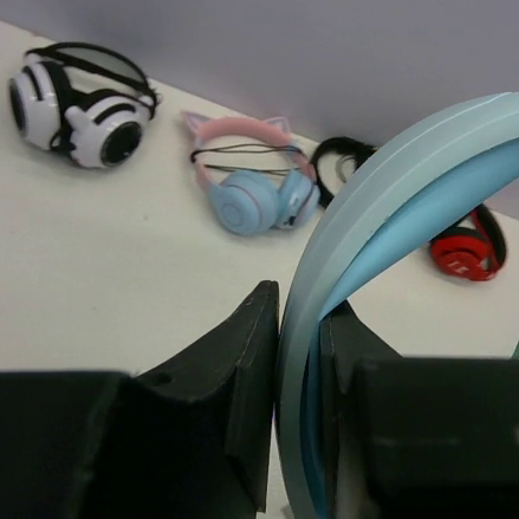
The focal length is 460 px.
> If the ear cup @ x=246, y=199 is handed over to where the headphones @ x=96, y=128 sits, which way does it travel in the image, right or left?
left
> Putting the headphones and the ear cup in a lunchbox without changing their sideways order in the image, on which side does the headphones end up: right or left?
left
